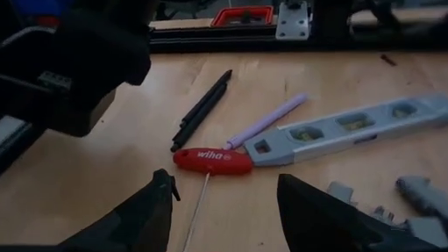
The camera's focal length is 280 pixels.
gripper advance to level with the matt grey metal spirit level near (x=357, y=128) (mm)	175
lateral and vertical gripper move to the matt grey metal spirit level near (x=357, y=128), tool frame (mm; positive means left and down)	(-151, 33)
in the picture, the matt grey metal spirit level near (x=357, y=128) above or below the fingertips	above
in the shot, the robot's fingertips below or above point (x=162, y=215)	above
